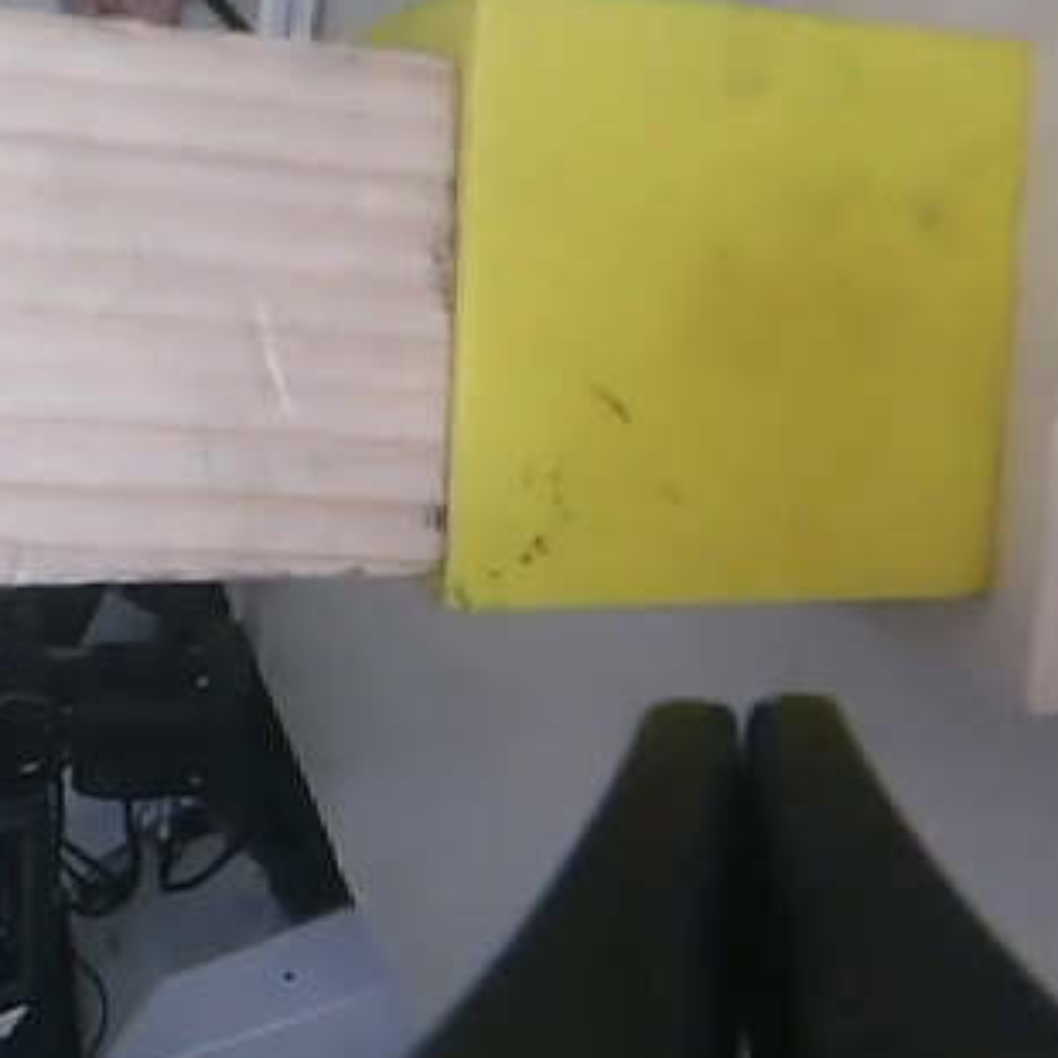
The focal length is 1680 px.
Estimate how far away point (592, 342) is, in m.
0.16
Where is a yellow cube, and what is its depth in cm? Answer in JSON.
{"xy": [738, 220], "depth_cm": 16.6}
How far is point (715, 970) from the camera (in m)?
0.09
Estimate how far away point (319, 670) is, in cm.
94.9
